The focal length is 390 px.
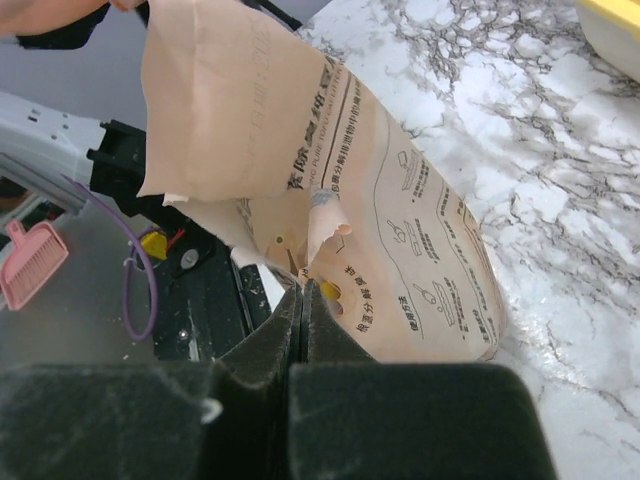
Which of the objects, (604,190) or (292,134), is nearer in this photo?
(292,134)

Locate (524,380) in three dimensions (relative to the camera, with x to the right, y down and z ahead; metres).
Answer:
(0.135, 0.092, 0.260)

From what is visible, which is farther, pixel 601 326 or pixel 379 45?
pixel 379 45

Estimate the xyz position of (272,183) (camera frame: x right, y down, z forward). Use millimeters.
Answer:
(-20, -23, 155)

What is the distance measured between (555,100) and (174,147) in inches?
13.91

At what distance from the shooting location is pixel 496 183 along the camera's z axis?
34.0 centimetres

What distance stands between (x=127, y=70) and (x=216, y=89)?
0.672 metres

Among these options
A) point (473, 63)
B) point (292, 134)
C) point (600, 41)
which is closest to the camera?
point (292, 134)

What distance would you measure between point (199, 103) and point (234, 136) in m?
0.015

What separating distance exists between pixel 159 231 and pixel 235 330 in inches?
9.14

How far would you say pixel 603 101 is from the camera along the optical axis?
0.326 metres

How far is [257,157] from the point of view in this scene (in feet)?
0.471

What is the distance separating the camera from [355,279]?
0.525ft

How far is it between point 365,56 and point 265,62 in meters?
0.451

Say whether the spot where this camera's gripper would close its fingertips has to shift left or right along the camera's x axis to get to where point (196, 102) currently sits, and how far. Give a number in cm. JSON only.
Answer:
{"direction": "left", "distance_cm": 3.4}

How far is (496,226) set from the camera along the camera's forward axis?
32.2cm

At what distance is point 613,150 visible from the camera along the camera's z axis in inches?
11.90

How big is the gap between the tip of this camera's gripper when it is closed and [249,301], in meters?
0.290

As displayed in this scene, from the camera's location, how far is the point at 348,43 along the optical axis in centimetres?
57.0

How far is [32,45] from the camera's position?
31.3 centimetres

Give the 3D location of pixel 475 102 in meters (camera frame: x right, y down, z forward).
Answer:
(0.155, -0.142, 0.396)

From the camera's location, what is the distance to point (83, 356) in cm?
52.4

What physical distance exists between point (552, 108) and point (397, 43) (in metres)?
0.241

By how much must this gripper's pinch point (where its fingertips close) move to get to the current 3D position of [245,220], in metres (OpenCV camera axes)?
(-0.024, -0.028, 0.005)

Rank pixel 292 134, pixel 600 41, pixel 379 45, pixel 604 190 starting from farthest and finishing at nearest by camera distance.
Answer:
pixel 379 45
pixel 600 41
pixel 604 190
pixel 292 134

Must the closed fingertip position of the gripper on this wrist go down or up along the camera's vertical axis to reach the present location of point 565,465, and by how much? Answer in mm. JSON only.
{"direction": "down", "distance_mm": 112}
